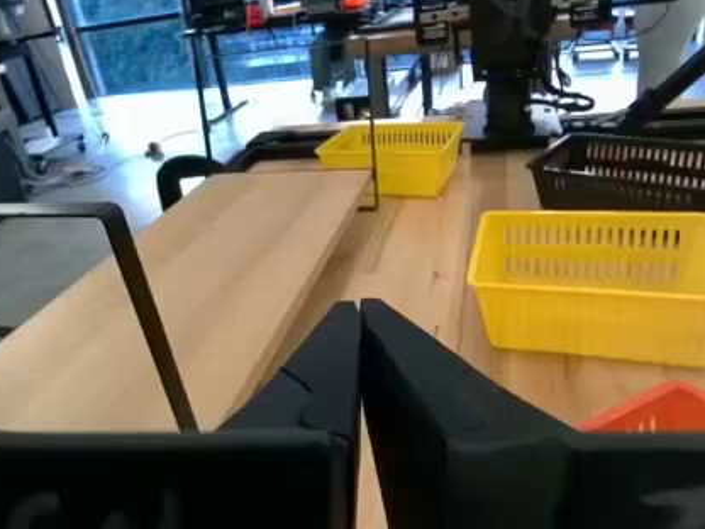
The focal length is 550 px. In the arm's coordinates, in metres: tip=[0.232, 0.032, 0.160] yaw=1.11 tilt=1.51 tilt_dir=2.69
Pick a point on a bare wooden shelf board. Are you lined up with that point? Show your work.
Bare wooden shelf board: pixel (268, 260)
Spot straight below the gripper: below the image
Error right in the image: about -0.058 m
Error up in the image: about 0.305 m
Image right, in the arm's axes = (cos(yaw), sin(yaw)) = (cos(1.11), sin(1.11)) = (0.445, 0.896)
Image up, in the arm's axes = (-sin(yaw), cos(yaw)) = (-0.896, 0.445)
Move = error right * image right + error up * image up = -0.058 * (0.445, 0.896) + 0.305 * (-0.896, 0.445) = (-0.299, 0.084) m
New position = tip + move = (0.232, 0.032) + (-0.299, 0.084) = (-0.067, 0.116) m
Length of the move = sqrt((-0.299)^2 + 0.084^2) = 0.311 m
Lined up (within 0.02 m)? 0.311 >= 0.02, so no
